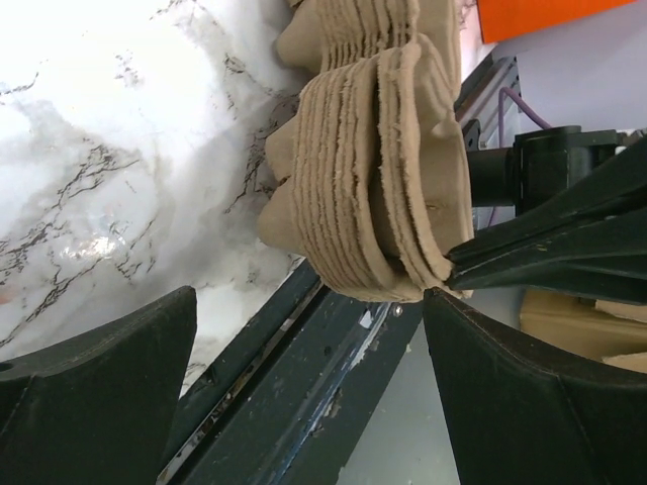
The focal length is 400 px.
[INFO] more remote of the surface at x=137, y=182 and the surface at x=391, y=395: the surface at x=391, y=395
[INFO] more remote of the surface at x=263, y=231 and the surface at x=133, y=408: the surface at x=263, y=231
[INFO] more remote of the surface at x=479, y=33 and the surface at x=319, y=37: the surface at x=479, y=33
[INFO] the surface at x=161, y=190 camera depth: 186 millimetres
